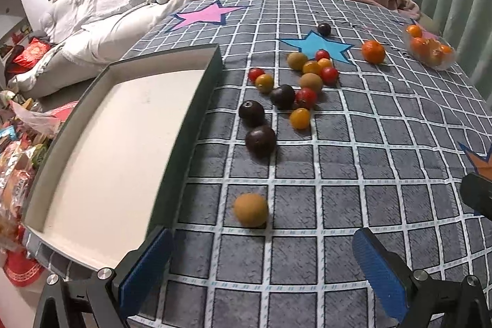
[request] Say how far the yellow-brown oval fruit located at (250, 208) is from the orange located at (373, 51). (in cm)
[reply] 28.8
[request] how wide would u say the yellow-brown oval fruit located at (250, 208) is
(in cm)
[reply] 2.5
[request] Is the orange located at (373, 51) or is the yellow-brown oval fruit located at (250, 208) the farther one from the camera?
[reply] orange
